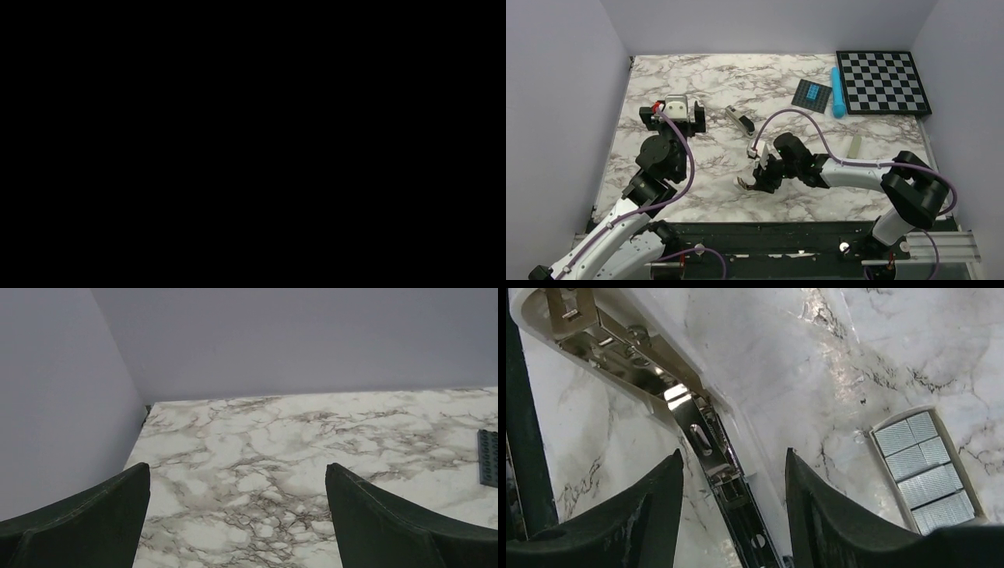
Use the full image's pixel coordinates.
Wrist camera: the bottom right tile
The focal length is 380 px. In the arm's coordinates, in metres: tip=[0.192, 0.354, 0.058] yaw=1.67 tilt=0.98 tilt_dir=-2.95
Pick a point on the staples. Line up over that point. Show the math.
Staples: at (920, 473)
Going straight down, the gripper lands at: (738, 465)
Error right in the picture ≈ 0.080 m
Error up in the picture ≈ -0.005 m
Picture right, in the arm's axes = (cos(yaw), sin(yaw)) = (cos(1.67), sin(1.67)) = (-0.099, 0.995)
Picture up, in the arm's axes = (-sin(yaw), cos(yaw)) = (-0.995, -0.099)
Move = error right × picture right + error up × picture up = 0.080 × (-0.099, 0.995) + (-0.005) × (-0.995, -0.099) = (-0.003, 0.080) m
Goal = tip + move = (0.192, 0.354) + (-0.003, 0.080) = (0.189, 0.434) m
Distance to move = √((-0.003)² + 0.080²) = 0.080 m
Lined up before the move (within 0.02 m)? 0.080 ≥ 0.02, so no
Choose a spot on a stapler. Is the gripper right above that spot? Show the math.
Stapler: at (632, 346)
Going straight down, the gripper lands at: (738, 465)
Error right in the picture ≈ -0.021 m
Error up in the picture ≈ 0.035 m
Picture right, in the arm's axes = (cos(yaw), sin(yaw)) = (cos(1.67), sin(1.67)) = (-0.099, 0.995)
Picture up, in the arm's axes = (-sin(yaw), cos(yaw)) = (-0.995, -0.099)
Move = error right × picture right + error up × picture up = -0.021 × (-0.099, 0.995) + 0.035 × (-0.995, -0.099) = (-0.033, -0.024) m
Goal = tip + move = (0.192, 0.354) + (-0.033, -0.024) = (0.159, 0.330) m
Distance to move = √((-0.033)² + (-0.024)²) = 0.041 m
Lined up (within 0.02 m)? 0.041 ≥ 0.02, so no
